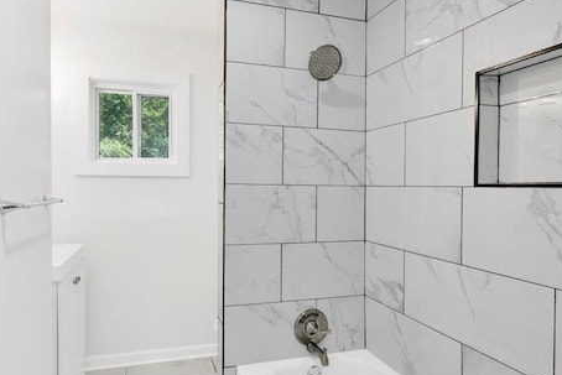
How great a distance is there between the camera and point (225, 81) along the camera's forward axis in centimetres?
177

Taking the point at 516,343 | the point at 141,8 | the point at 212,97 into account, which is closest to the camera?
the point at 516,343

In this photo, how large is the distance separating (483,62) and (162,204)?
213 cm

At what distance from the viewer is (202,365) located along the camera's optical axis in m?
2.55

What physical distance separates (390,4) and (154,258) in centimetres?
225

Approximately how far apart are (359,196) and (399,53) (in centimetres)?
78

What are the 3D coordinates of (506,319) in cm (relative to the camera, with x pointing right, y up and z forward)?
(79, -47, 134)

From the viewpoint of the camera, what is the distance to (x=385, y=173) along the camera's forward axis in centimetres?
194

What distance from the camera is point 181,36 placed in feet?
8.62

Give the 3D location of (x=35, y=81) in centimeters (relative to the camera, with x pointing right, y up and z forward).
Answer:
(-101, 44, 130)

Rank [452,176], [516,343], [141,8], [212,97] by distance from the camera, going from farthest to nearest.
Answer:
[212,97] → [141,8] → [452,176] → [516,343]

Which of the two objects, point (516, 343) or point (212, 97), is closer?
point (516, 343)

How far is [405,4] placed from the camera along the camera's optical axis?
5.96 feet

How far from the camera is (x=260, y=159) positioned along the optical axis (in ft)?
6.06

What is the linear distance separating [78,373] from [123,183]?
1.29 metres

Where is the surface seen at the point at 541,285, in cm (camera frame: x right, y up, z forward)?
(83, -32, 124)

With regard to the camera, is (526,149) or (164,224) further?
(164,224)

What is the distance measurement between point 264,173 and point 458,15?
1086 mm

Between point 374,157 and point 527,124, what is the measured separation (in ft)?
2.49

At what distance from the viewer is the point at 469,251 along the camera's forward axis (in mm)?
1483

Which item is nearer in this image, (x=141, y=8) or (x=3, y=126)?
(x=3, y=126)

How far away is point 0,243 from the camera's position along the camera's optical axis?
1.00m

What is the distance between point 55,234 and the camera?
230 centimetres
